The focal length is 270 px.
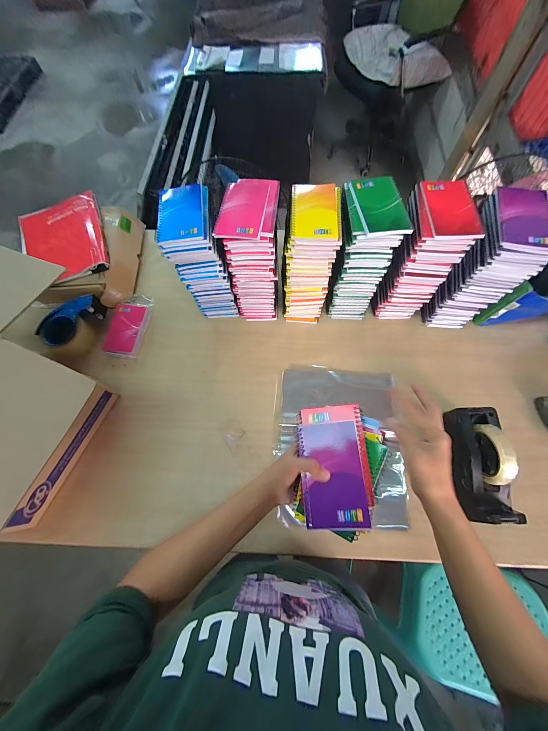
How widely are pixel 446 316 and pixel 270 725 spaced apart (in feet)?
2.393

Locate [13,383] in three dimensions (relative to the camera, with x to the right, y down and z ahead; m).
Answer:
(-0.401, 0.028, 0.410)

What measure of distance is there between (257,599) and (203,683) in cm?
7.1

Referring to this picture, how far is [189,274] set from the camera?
1.861ft

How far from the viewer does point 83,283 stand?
2.294 feet

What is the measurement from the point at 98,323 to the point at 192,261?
15.60 inches

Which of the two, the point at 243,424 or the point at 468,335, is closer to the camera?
the point at 243,424

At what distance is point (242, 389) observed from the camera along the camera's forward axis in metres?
0.651

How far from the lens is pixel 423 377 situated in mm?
652

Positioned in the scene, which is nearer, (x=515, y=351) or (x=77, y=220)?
(x=515, y=351)

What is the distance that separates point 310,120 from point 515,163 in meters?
1.214

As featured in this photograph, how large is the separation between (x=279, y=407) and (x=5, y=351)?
47.8 cm

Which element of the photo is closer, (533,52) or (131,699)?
(131,699)

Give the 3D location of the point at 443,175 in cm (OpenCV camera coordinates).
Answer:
(123.4, -138.7, 193.9)

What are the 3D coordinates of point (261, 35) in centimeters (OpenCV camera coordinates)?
(-7.9, -210.3, 169.6)

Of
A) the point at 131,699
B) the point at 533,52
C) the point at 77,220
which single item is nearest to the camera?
the point at 131,699

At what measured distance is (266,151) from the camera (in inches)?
74.06

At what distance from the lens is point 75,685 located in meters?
0.188

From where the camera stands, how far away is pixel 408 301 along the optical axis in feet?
2.051

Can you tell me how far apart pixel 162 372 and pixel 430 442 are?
0.593 metres

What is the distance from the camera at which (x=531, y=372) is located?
0.665 metres

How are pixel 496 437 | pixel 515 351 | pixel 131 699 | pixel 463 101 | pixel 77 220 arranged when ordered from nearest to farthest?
pixel 131 699 < pixel 496 437 < pixel 515 351 < pixel 77 220 < pixel 463 101

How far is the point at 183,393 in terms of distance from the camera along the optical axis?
650 mm
